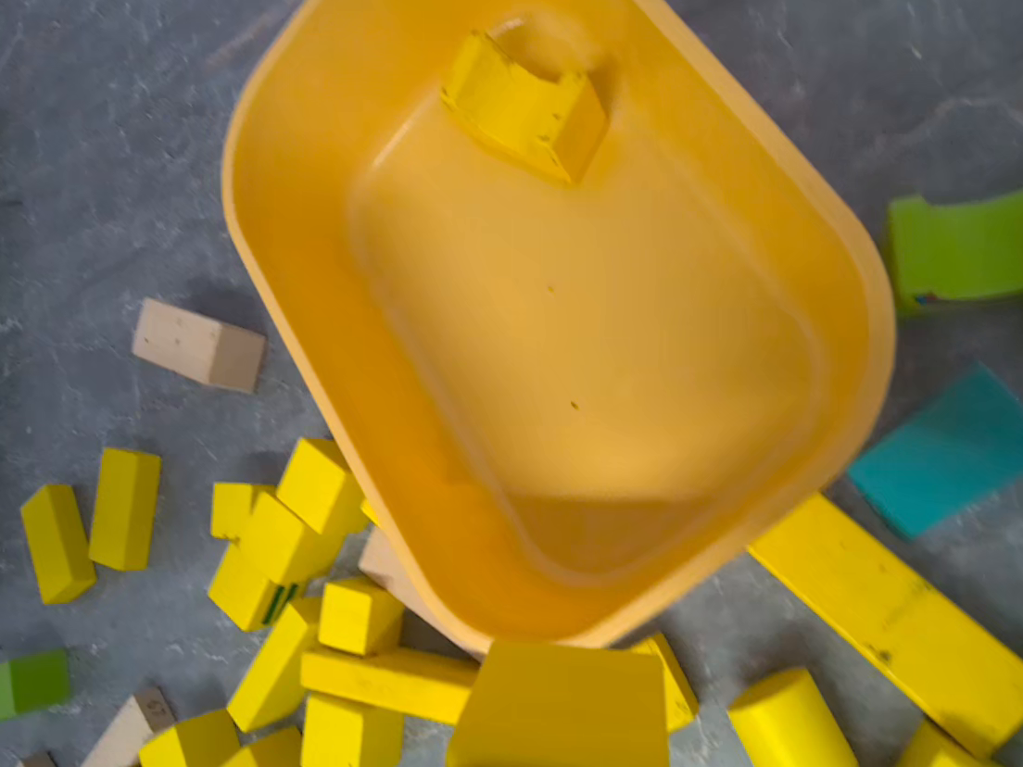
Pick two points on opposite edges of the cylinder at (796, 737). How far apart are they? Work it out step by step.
Real size ≈ 2.8 cm
Endpoints: (753, 761), (833, 719)
Apparent size = √((833 - 753)² + (761 - 719)²) = 90 px
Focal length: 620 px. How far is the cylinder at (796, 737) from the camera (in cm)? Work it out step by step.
Distance = focal length · real size / apparent size = 620 · 2.8 / 90 = 19.3 cm
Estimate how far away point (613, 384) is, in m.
0.245
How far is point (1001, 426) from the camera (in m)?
0.170
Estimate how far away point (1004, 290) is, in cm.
19.1
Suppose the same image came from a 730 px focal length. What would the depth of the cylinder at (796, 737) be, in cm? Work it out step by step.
Distance = focal length · real size / apparent size = 730 · 2.8 / 90 = 22.7 cm
